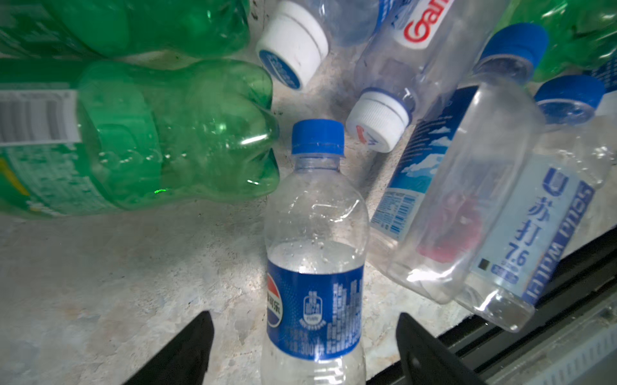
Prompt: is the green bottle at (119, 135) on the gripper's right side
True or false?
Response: False

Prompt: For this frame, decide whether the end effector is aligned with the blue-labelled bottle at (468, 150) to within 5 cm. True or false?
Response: False

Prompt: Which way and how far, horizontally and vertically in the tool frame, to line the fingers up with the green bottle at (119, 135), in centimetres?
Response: Left 6.4 cm / up 7.2 cm

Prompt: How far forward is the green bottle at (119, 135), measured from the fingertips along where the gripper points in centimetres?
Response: Approximately 1.7 cm

